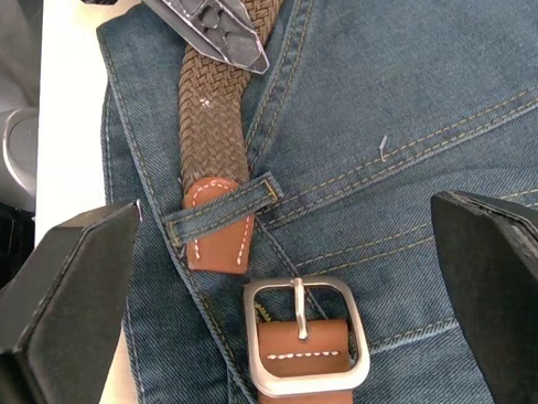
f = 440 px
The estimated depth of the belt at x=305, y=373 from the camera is 0.14 m.
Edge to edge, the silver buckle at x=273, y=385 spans 0.04 m.
